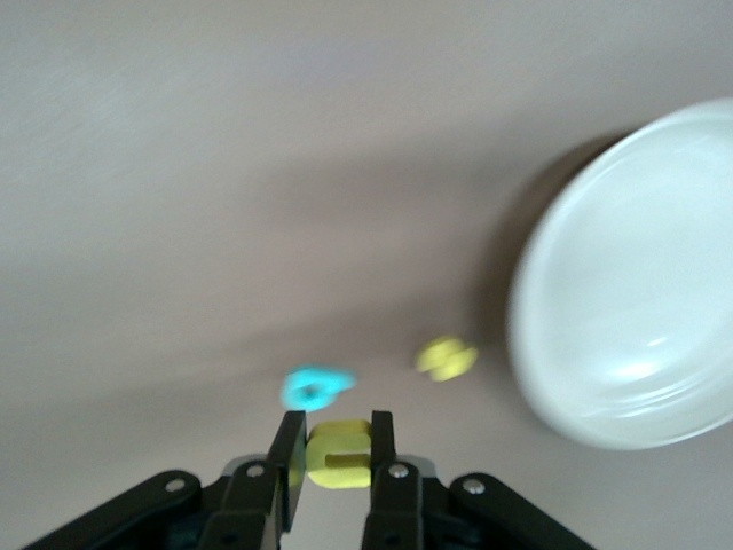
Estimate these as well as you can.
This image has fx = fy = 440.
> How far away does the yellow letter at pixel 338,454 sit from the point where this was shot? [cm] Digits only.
15.0
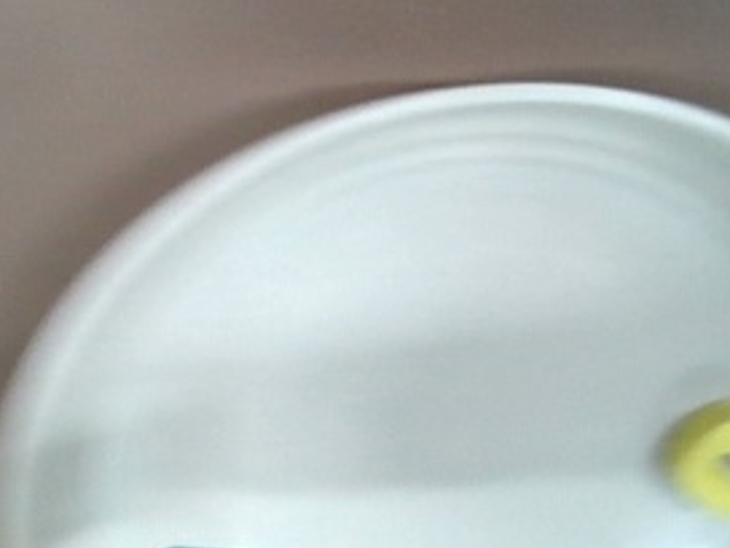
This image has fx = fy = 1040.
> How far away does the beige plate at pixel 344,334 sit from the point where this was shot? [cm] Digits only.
21.6
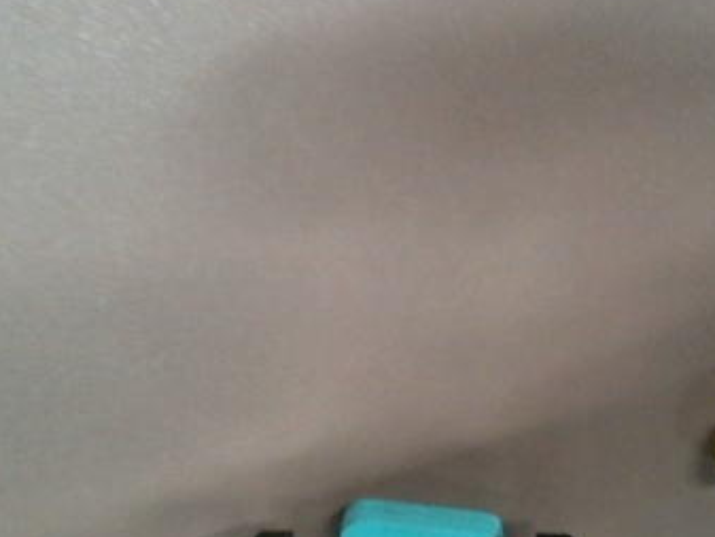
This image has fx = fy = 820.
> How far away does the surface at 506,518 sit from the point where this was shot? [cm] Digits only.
16.1
